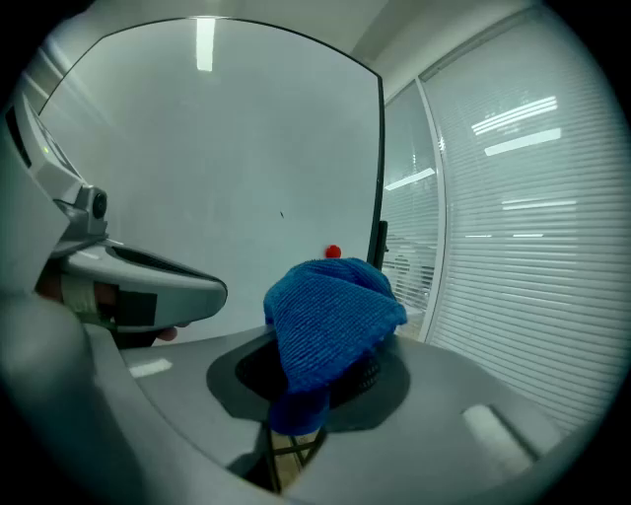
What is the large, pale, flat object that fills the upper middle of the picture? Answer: It appears to be a whiteboard with a dark frame.
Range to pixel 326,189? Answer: 25.5 cm.
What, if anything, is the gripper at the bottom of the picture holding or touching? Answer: A blue cloth.
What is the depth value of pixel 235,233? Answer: 20.3 cm.
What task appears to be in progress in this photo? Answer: A whiteboard appears to be about to be wiped with a blue cloth.
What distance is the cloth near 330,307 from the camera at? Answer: 6.6 cm.
